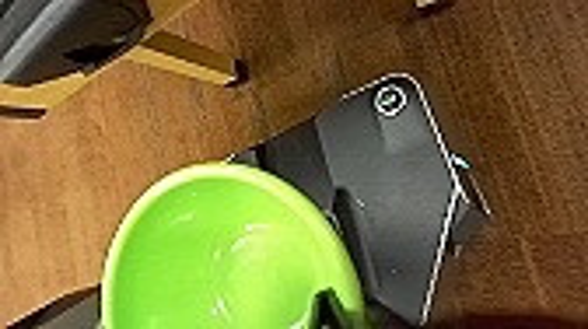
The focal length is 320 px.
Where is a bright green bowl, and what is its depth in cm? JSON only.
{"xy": [229, 253], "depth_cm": 16.9}
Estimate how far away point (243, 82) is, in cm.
117.1
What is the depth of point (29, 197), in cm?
230.7
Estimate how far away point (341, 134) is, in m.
0.658
